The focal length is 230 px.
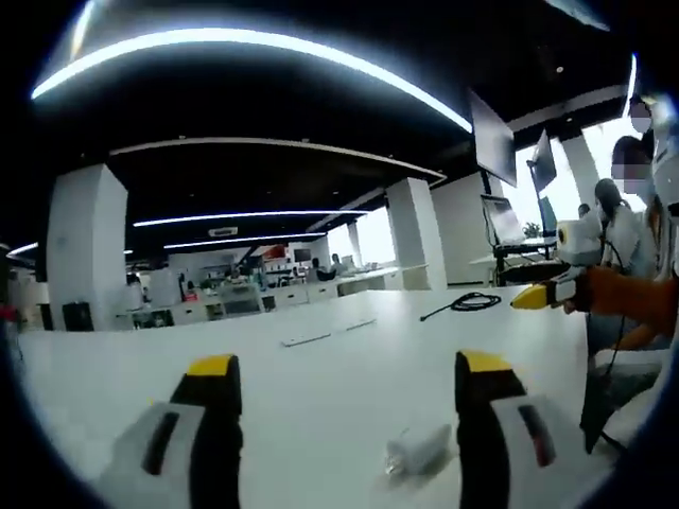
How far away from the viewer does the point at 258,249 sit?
6.245 m

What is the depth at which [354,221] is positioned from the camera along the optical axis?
6598 mm

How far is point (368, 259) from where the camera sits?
6.460 metres

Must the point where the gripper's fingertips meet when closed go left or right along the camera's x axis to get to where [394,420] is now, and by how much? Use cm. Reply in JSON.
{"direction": "right", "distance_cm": 5.7}

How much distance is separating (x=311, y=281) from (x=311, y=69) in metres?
3.119

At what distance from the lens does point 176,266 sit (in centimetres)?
534.6

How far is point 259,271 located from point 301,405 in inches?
236.86

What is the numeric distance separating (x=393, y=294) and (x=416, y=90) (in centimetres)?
206.9

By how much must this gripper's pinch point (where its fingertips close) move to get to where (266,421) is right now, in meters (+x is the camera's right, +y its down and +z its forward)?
(-0.093, 0.156, 0.082)

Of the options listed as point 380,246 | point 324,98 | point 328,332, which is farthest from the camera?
point 380,246

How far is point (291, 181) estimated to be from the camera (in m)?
4.086

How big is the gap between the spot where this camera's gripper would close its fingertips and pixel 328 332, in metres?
0.504

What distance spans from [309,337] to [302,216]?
5.691 m

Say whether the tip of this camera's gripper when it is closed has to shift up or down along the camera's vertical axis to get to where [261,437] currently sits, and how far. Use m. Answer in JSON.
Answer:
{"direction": "down", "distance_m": 0.154}

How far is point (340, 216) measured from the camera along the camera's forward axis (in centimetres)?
641.4

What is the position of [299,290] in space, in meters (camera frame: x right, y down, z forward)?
(-0.525, 0.426, 2.589)

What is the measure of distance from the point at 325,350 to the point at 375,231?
609.3 cm

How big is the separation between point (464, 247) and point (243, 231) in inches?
231.96

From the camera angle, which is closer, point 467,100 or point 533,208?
point 467,100

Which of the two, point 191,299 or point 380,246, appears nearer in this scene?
point 191,299

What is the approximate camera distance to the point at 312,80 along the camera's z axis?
1.802 metres

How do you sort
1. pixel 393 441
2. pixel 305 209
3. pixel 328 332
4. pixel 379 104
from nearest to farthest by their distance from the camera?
pixel 393 441 → pixel 328 332 → pixel 379 104 → pixel 305 209

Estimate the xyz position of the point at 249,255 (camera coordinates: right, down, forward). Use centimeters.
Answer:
(-270.5, 3.2, 603.3)

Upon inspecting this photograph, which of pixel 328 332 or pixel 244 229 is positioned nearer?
pixel 328 332

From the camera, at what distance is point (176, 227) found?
14.646 ft

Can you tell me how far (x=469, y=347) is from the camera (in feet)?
1.065

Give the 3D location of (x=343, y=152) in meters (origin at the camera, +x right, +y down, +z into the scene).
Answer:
(-0.015, -1.579, 3.227)
